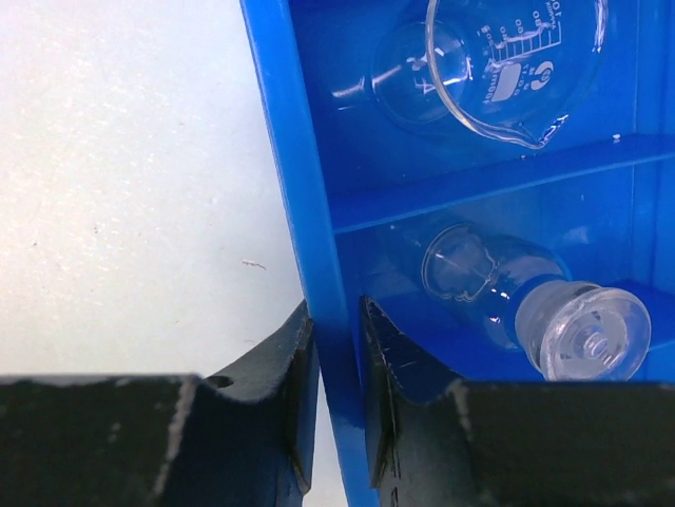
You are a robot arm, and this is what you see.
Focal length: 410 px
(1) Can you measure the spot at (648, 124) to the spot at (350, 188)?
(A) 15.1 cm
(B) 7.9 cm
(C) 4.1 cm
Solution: A
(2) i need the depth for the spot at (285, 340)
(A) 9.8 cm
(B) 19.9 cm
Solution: A
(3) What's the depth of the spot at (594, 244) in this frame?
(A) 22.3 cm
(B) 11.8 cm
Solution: A
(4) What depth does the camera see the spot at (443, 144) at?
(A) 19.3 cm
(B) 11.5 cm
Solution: A
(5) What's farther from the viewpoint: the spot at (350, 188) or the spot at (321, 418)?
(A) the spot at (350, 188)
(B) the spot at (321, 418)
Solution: B
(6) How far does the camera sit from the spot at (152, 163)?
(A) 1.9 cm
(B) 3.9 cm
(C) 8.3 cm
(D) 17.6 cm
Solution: D
